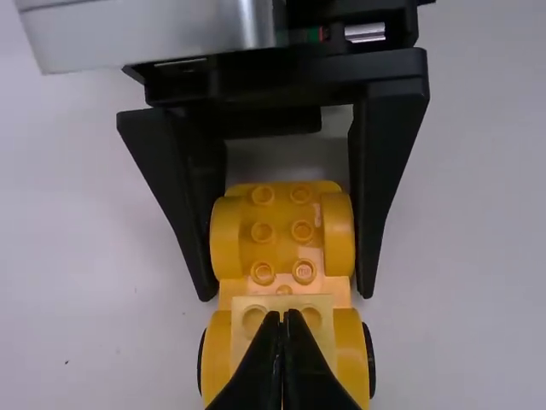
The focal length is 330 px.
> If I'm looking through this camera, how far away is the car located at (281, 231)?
Approximately 0.135 m
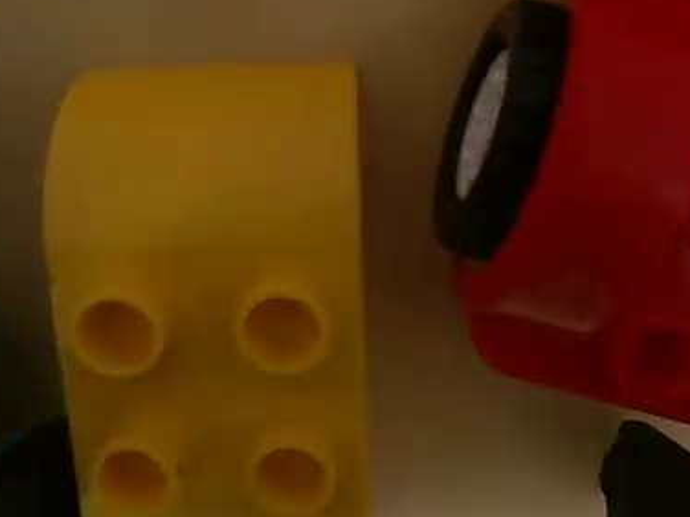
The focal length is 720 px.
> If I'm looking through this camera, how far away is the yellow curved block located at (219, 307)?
Approximately 0.071 m
